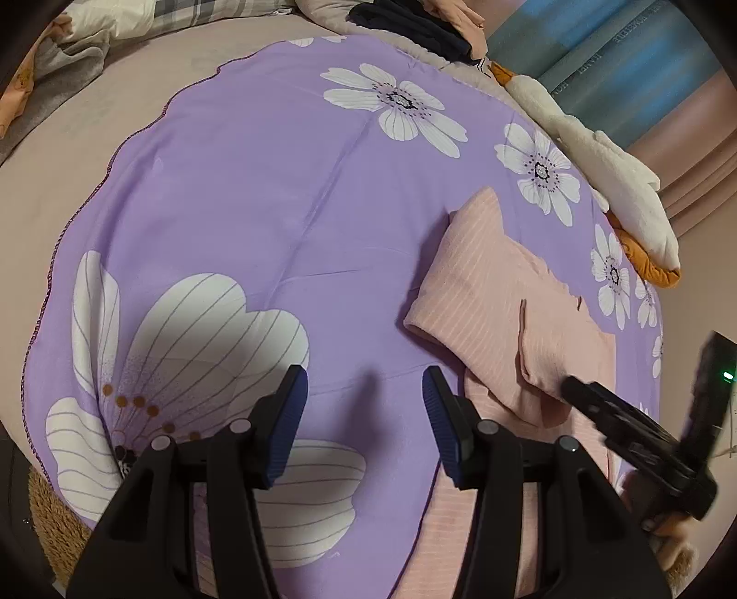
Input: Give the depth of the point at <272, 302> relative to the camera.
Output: 6.1 inches
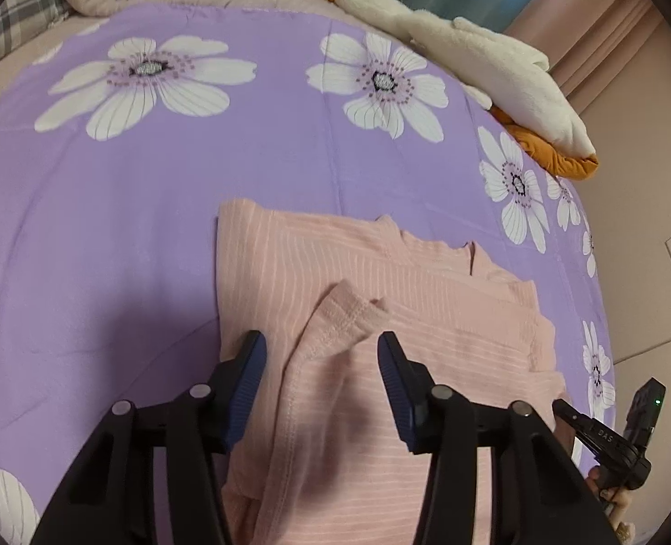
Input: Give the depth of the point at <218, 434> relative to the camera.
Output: 2.4 inches
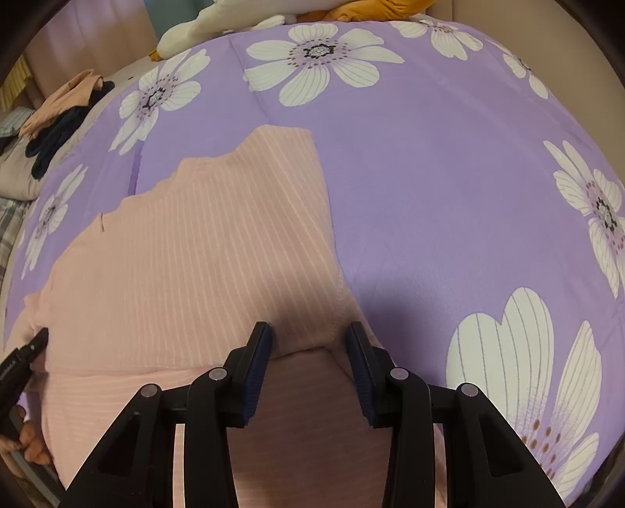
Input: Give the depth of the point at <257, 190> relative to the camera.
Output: 6.0 inches
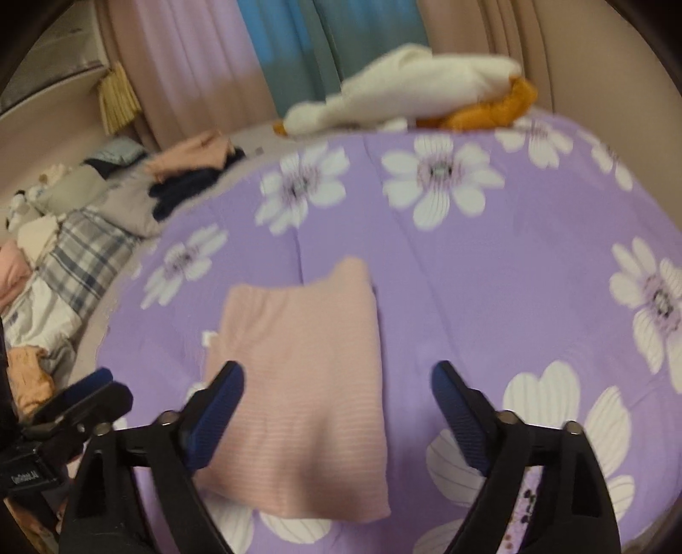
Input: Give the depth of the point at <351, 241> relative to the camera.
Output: 15.8 inches
